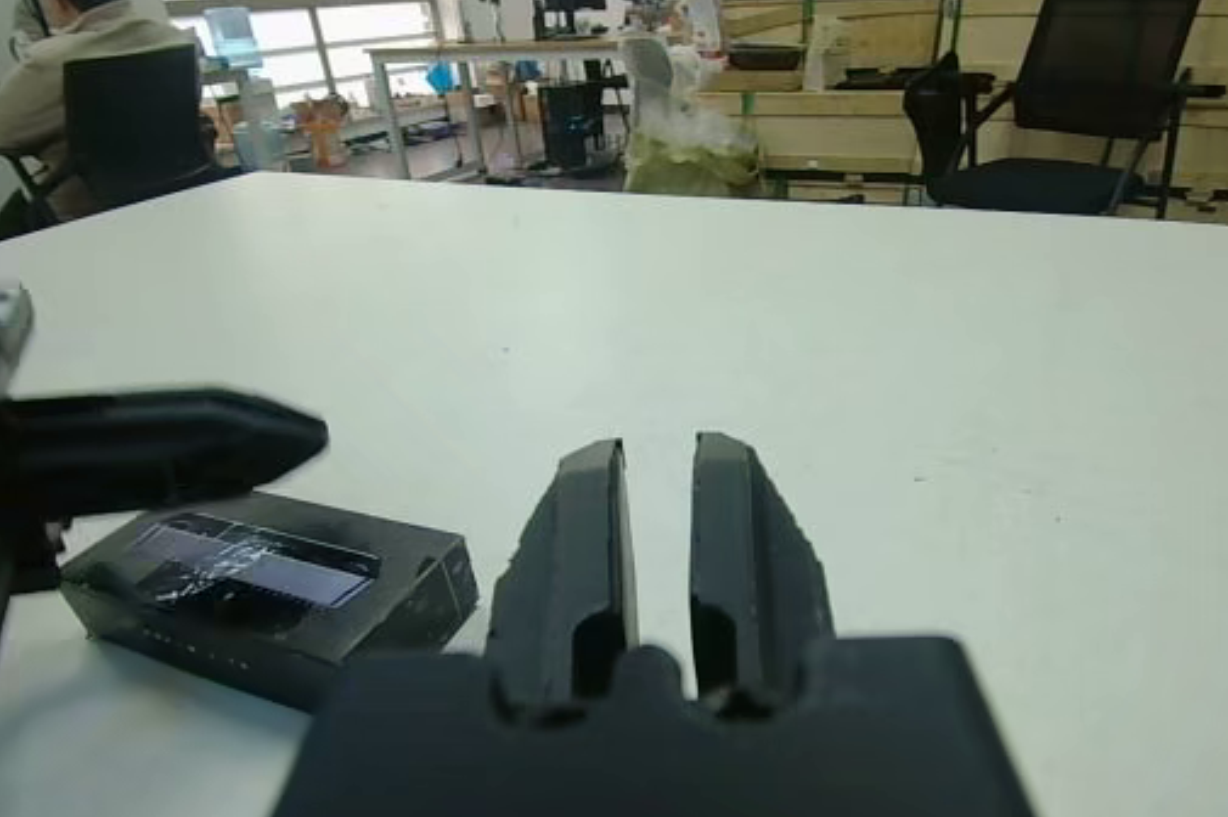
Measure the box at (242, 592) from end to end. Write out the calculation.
True size: about 11.8 cm
Endpoints: (77, 557), (448, 636)
Apparent size = sqrt((448 - 77)^2 + (636 - 557)^2) = 379 px
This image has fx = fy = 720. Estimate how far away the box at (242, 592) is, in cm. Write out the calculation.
Depth = focal length * true size / apparent size = 720 * 11.8 / 379 = 22.4 cm
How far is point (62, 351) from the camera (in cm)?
43.3
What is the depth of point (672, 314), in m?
0.440
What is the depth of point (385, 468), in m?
0.300
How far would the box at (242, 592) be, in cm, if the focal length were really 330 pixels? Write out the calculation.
Depth = focal length * true size / apparent size = 330 * 11.8 / 379 = 10.3 cm
